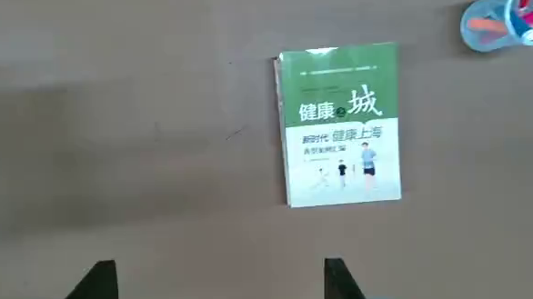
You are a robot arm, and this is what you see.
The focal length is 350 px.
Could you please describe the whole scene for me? The view looks down on a mostly bare greyish-brown surface, with a green and white book lying right of centre. The book's cover has Chinese writing and illustrated figures, and a light blue container holding colourful items is partly visible at the top right. Two dark gripper tips poke in from the bottom edge.
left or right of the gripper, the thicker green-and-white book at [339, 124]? right
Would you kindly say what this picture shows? A green and white book with Chinese text on its cover lies on a plain greyish-brown surface, with part of a light blue container visible in the top right corner.
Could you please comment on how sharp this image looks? Slightly soft and low-resolution
